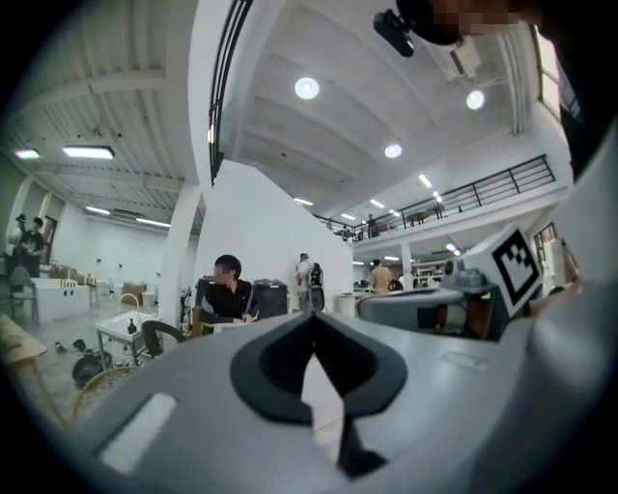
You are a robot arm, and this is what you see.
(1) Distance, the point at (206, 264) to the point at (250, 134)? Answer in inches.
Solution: The distance is about 204.8 in.
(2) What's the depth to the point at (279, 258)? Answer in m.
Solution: Roughly 3.108 m.
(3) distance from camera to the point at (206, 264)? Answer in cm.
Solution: About 231.5 cm.
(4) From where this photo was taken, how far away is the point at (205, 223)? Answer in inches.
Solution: Estimated at 96.0 in.
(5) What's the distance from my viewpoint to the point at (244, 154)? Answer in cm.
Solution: The camera is 559.1 cm from the point at (244, 154).
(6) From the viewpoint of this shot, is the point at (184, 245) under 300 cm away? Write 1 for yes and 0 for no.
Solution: 1
